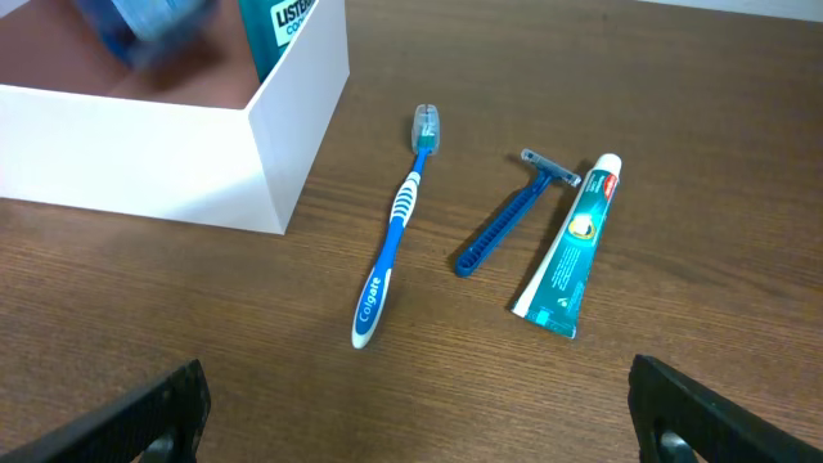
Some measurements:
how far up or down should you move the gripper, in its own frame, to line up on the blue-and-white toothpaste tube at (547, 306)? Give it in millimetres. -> 63 millimetres down
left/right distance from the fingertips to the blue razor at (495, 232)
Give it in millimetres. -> 55 millimetres to the right
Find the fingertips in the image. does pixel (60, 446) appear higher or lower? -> lower
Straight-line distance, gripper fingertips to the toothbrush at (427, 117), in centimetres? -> 24.4 centimetres
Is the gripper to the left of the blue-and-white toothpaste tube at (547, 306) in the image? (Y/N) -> Y
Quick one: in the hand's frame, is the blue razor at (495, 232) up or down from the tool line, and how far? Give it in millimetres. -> 40 millimetres down
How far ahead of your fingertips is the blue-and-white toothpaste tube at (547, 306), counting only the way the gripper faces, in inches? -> 4.8 inches
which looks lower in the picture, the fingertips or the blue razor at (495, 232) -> the fingertips
